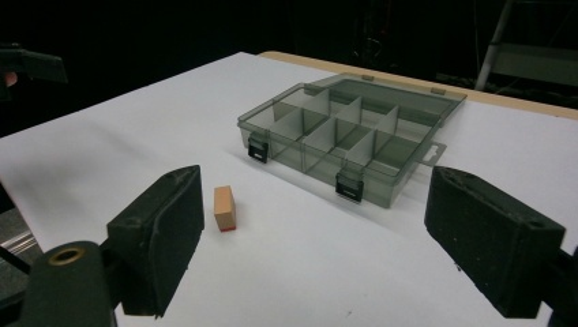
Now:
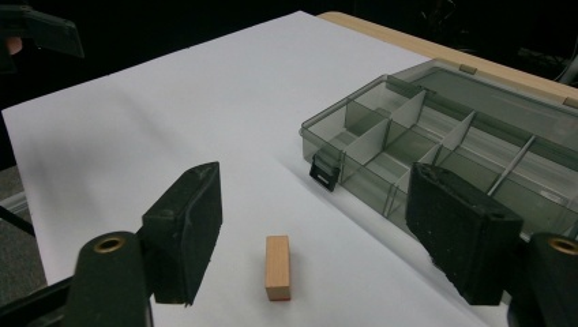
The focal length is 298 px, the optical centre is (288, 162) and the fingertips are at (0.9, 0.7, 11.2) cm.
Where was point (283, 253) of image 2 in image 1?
[226, 195]
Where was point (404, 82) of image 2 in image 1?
[317, 87]
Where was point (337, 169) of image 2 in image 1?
[266, 144]
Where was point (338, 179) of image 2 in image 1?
[269, 152]
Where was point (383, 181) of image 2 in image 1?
[295, 143]
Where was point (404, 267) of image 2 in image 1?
[320, 201]
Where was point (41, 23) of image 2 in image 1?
[34, 59]
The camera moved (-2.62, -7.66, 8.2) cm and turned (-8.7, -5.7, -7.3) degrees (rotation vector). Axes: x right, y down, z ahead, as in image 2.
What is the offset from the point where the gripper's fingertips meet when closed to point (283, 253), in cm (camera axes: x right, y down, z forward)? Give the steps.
Match in image 1: (226, 195)
Lens distortion: small
Corrected for the turn = (226, 195) rotated by (8.7, 5.7, 7.3) degrees = (256, 143)
Shift in y = 143 − 253 = -110 px
Pixels from centre = 143 − 162 = -19 px
Depth = (focal length × move down − pixels from centre × move ahead) / shift = (298 × (-7.66) − (-19) × 8.2) / (-110) = (-2282.68 − (-155.8)) / (-110) = -2126.88 / (-110) = 19.3 cm
Right of the camera = (x − centre x) × depth / focal length = (283 − 288) × 19.3 / 298 = -0.3 cm
Down from the camera = (y − centre y) × depth / focal length = (253 − 162) × 19.3 / 298 = 5.9 cm
Offset = (right, down, depth) − fingertips = (-0.3, 5.9, 19.3) − (0.9, 0.7, 11.2) = (-1.2, 5.2, 8.1) cm
Would closing now pinch that exact spot? no
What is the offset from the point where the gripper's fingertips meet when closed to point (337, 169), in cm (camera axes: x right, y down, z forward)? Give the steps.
Match in image 1: (266, 144)
Lens distortion: small
Corrected for the turn = (266, 144) rotated by (8.7, 5.7, 7.3) degrees = (301, 97)
Shift in y = 97 − 169 = -72 px
Pixels from centre = 97 − 162 = -65 px
Depth = (focal length × move down − pixels from centre × move ahead) / shift = (298 × (-7.66) − (-65) × 8.2) / (-72) = (-2282.68 − (-533)) / (-72) = -1749.68 / (-72) = 24.3 cm
Right of the camera = (x − centre x) × depth / focal length = (337 − 288) × 24.3 / 298 = 4.0 cm
Down from the camera = (y − centre y) × depth / focal length = (169 − 162) × 24.3 / 298 = 0.6 cm
Offset = (right, down, depth) − fingertips = (4.0, 0.6, 24.3) − (0.9, 0.7, 11.2) = (3.1, -0.1, 13.1) cm
Would closing now pinch that exact spot? no
